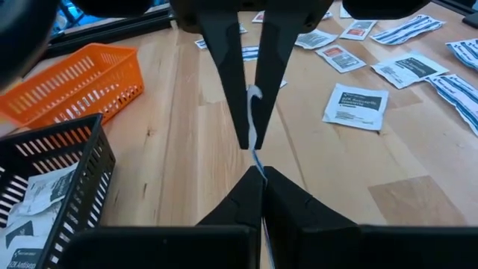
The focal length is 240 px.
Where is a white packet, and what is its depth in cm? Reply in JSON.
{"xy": [357, 104], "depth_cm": 23.9}
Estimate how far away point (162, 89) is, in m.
0.339
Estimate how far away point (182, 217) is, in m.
0.194
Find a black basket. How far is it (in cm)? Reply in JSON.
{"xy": [40, 150], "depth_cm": 23.4}
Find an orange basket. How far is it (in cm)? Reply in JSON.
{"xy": [92, 83], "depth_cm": 27.0}
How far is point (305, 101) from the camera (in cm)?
26.1
